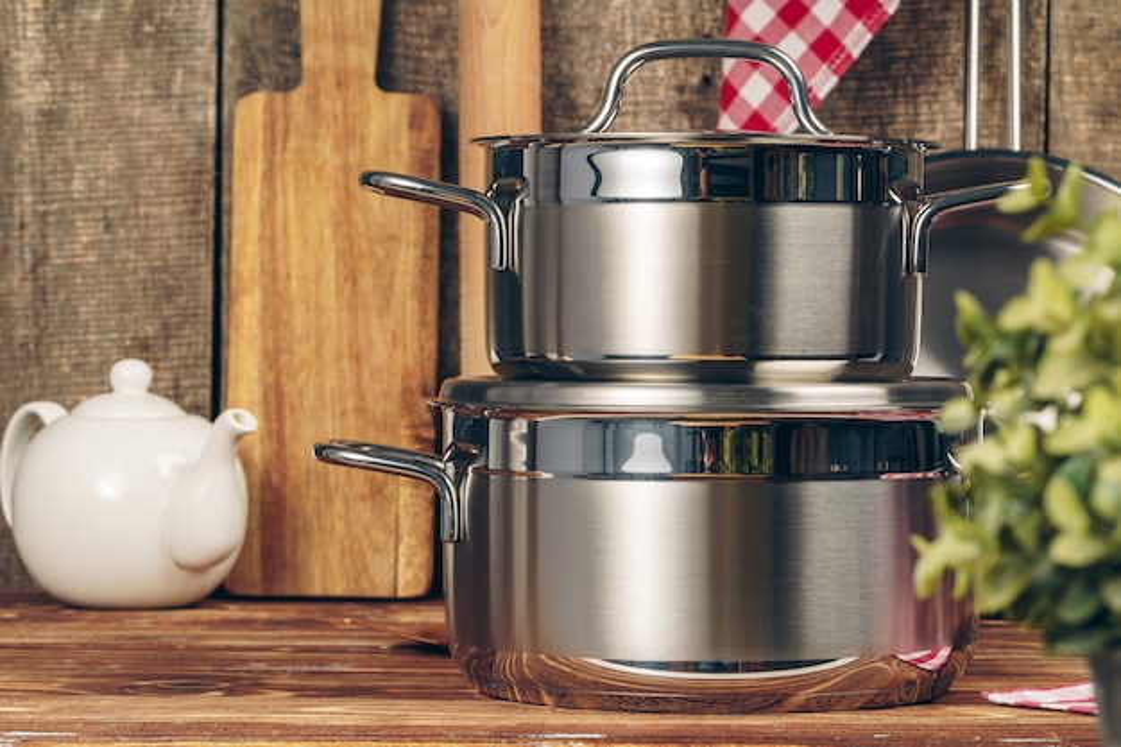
Input: Which sits in front relative to the camera, the stacked cookware or the teapot lid? Reply in plain English.
Output: The stacked cookware, by the look of it.
Input: Is distance camera to the lower saucepan at (x=692, y=540) smaller than 2 metres? (yes/no)
Output: Yes.
Input: How long would a straight line from the stacked cookware at (x=697, y=421) to the lower saucepan at (x=692, y=540) be? Answer in metres. Reply in plain English.
Output: Approximately 0.05 metres.
Input: How far is the point at (x=946, y=95) from me, looking through this camera? Answer in metres. Reply in plain English.
Output: Depth: 1.52 metres.
